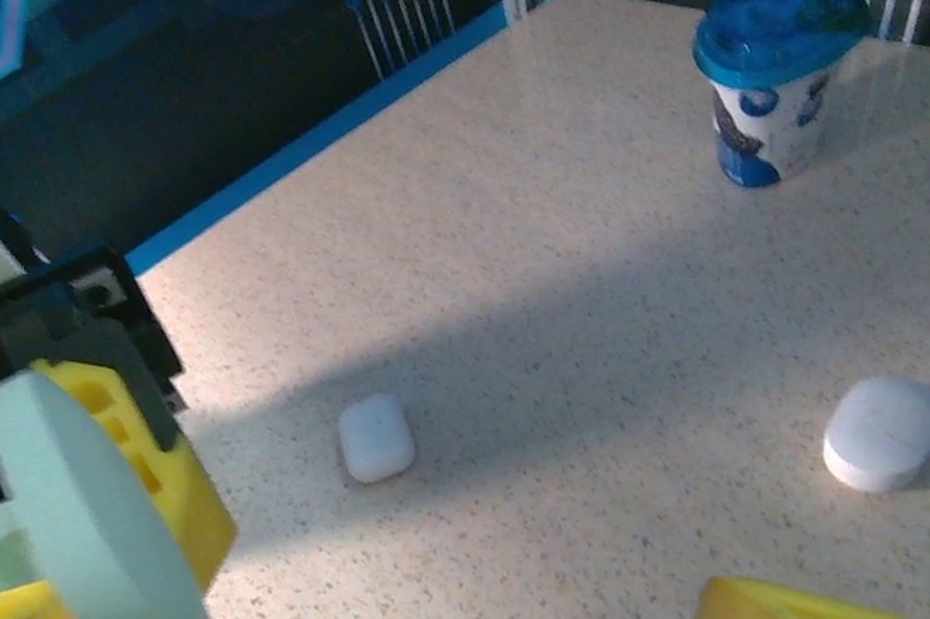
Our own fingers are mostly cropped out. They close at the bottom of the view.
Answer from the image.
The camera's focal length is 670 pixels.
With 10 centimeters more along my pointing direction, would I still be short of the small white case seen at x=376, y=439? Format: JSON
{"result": true}
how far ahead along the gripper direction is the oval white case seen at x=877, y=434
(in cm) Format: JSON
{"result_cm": 19.9}
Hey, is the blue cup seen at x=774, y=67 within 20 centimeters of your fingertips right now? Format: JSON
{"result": false}
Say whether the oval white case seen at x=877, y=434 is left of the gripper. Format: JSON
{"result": false}
